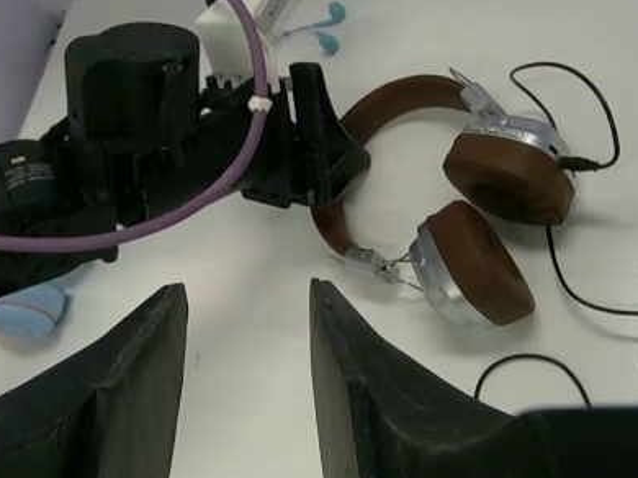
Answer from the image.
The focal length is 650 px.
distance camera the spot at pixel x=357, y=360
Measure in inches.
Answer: About 3.7 in
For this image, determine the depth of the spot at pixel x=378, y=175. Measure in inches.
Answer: About 19.9 in
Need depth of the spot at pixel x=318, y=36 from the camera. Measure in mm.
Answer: About 595 mm
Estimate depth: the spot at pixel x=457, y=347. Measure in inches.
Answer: About 16.7 in
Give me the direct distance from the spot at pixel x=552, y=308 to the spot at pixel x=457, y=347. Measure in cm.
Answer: About 6.3 cm
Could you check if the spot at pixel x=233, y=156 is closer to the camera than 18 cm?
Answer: No
